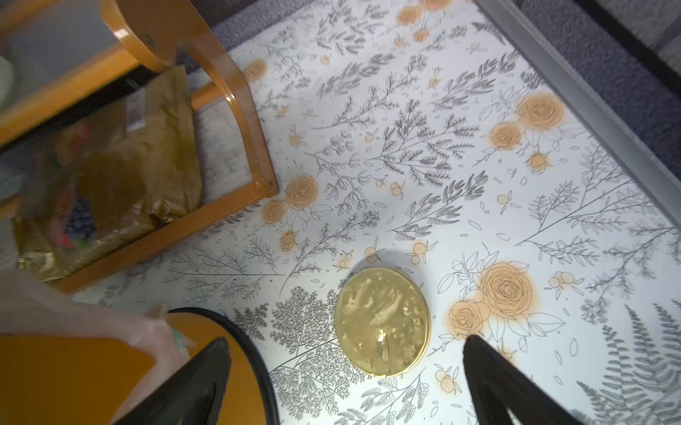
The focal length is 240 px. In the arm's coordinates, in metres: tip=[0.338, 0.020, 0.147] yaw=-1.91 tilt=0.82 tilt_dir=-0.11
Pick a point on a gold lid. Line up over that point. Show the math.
Gold lid: at (383, 322)
Where the gripper would land: (379, 323)
Gap right in the picture ≈ 0.003 m
Gap up in the picture ≈ 0.001 m
Picture right, in the arm's axes = (cos(yaw), sin(yaw)) = (cos(-1.91), sin(-1.91)) = (-0.333, -0.943)
Picture up, in the arm's axes = (-sin(yaw), cos(yaw)) = (0.943, -0.333)
Move = gap right × picture right + gap up × picture up = 0.003 × (-0.333, -0.943) + 0.001 × (0.943, -0.333) = (0.000, -0.003) m
Goal = tip + move = (0.338, 0.020) + (0.000, -0.003) = (0.338, 0.017) m
Distance to move = √(0.000² + (-0.003)²) = 0.003 m
Lined up to begin with (within 0.02 m)? 0.003 < 0.02, so yes
